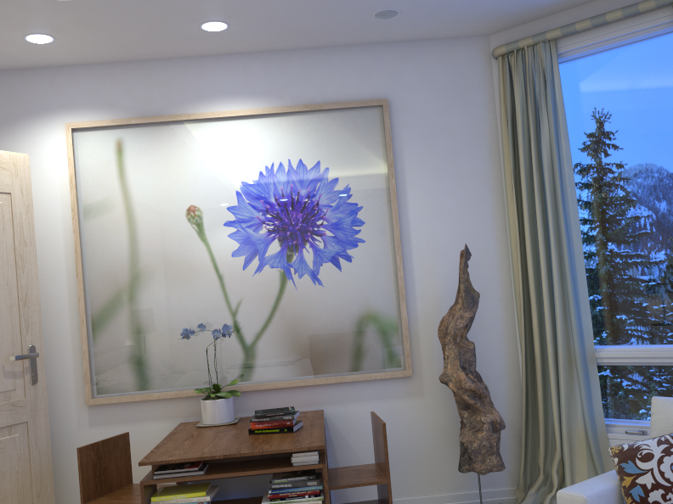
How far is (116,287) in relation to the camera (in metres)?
3.90

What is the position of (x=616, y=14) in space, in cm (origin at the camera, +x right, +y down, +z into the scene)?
(130, -110, 348)

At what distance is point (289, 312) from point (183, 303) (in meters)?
0.55

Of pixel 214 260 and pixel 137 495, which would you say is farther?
pixel 214 260

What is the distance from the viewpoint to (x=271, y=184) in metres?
3.95

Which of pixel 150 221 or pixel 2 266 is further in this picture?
pixel 150 221

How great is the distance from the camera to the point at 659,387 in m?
3.48

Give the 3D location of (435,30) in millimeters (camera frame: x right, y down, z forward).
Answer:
(510, -1139, 3887)

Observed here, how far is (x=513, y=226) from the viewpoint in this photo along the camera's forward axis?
3902mm

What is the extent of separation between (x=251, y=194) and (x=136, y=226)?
2.02 ft

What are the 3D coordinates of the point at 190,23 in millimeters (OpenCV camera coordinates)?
(-673, -1057, 3510)

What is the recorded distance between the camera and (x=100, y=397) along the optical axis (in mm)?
3876

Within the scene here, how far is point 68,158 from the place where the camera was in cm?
392

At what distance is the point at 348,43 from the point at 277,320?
150cm

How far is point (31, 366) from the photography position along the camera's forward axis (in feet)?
12.0

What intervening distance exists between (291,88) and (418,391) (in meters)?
1.73

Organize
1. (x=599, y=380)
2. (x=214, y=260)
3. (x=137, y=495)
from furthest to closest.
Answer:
(x=214, y=260)
(x=599, y=380)
(x=137, y=495)

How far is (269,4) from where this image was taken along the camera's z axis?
3360 millimetres

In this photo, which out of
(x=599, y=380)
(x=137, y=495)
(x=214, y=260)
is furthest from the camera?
(x=214, y=260)

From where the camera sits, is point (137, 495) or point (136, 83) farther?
point (136, 83)

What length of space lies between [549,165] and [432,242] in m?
0.71

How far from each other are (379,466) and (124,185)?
1.92 m

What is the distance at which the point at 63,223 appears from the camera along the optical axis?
155 inches
